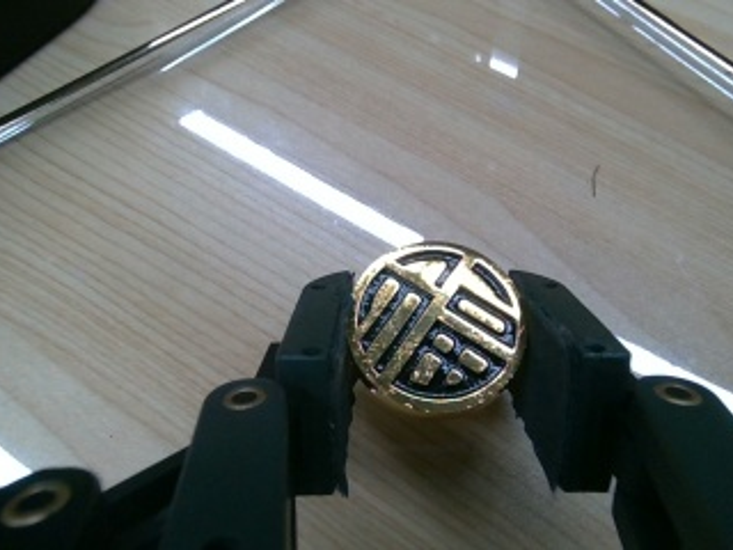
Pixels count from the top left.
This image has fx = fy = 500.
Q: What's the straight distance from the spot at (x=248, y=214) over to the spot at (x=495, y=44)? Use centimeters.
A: 9.7 cm.
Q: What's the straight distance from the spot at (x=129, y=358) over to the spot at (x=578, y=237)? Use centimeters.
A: 11.6 cm.
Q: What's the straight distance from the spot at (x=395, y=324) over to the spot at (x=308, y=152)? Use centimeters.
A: 7.5 cm.
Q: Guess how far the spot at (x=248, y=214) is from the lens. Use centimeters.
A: 13.4 cm.
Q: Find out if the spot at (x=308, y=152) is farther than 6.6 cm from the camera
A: Yes.
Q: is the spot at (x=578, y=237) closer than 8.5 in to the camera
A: Yes.
